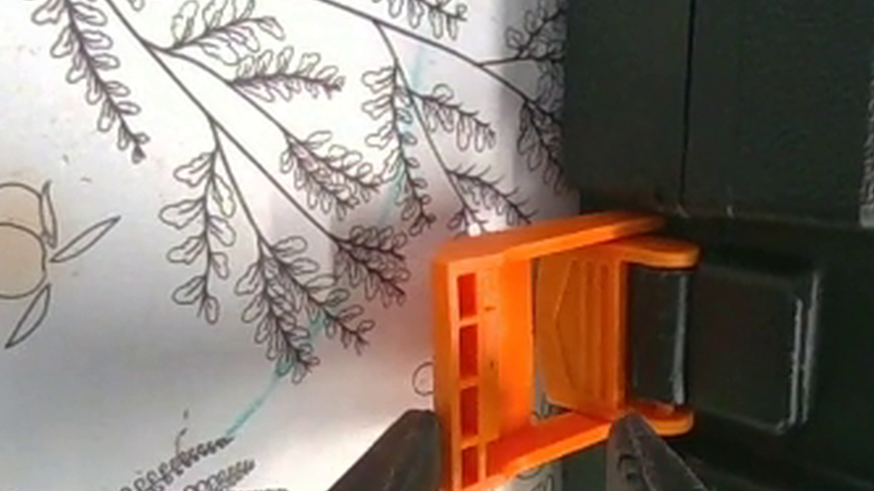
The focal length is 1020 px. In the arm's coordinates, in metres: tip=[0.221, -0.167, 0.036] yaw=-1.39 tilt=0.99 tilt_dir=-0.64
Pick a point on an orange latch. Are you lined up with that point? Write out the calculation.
Orange latch: pixel (526, 290)
Spot straight below the gripper: (502, 422)
Gap right in the picture ≈ 0.010 m
Gap up in the picture ≈ 0.017 m
Picture right, in the arm's axes = (cos(yaw), sin(yaw)) = (cos(-1.39), sin(-1.39)) = (0.180, -0.984)
Picture up, in the arm's axes = (-sin(yaw), cos(yaw)) = (0.984, 0.180)
Move = gap right · picture right + gap up · picture up = 0.010 · (0.180, -0.984) + 0.017 · (0.984, 0.180) = (0.019, -0.007) m
Goal = tip + move = (0.221, -0.167) + (0.019, -0.007) = (0.240, -0.174) m
Distance to move = √(0.019² + (-0.007)²) = 0.02025 m
Lined up (within 0.02 m)? 0.02025 ≥ 0.02, so no
